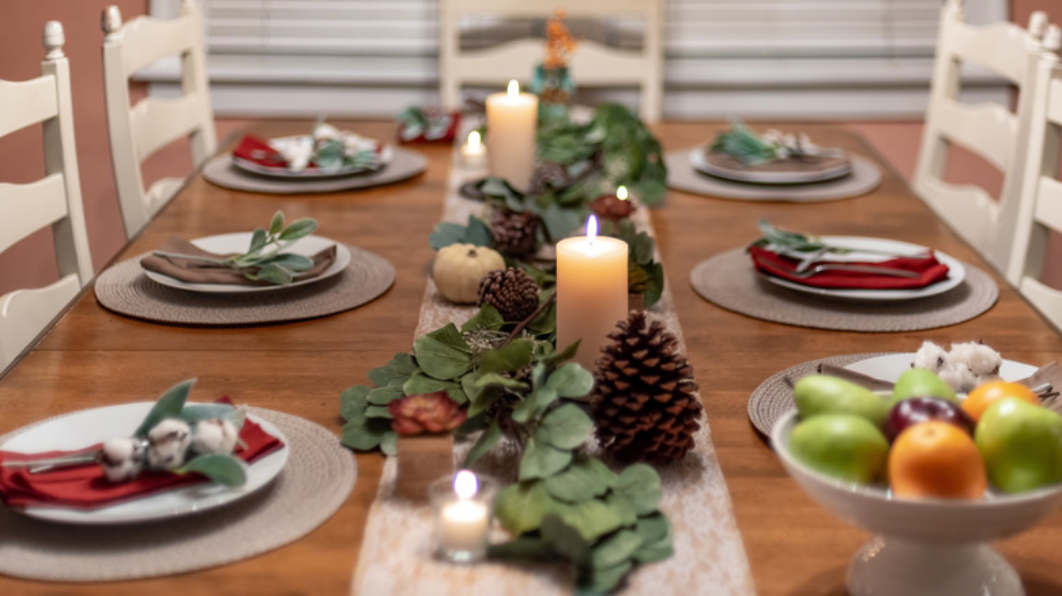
Operator: Checking: how far is the white dinner plate seen at x=240, y=248 from my camera right now, in m? No need to be exact. Just the number.
Robot: 2.3
Operator: What is the depth value of pixel x=59, y=210, in m? No need to be exact. Just the number.
Robot: 2.5
Operator: So how far away from us is the round placemat seen at x=835, y=313 in this picture, in m? No need to be exact. Just the number.
Robot: 2.1
Operator: Estimate depth: the large pinecone seen at x=644, y=393. Measure in m. No need to be exact. Just the number.
Robot: 1.7
Operator: Distance of the burgundy napkin on plate seen at x=854, y=278 from the lens, in m? No need to be exact. Just the number.
Robot: 2.1
Operator: From where this photo was taken, how far away is pixel x=906, y=508, in m? No need to be exact. Just the number.
Robot: 1.4
Operator: Report the depth value at the silver fork seen at x=840, y=268. Measure in m. No need to be exact. Just the number.
Robot: 2.2
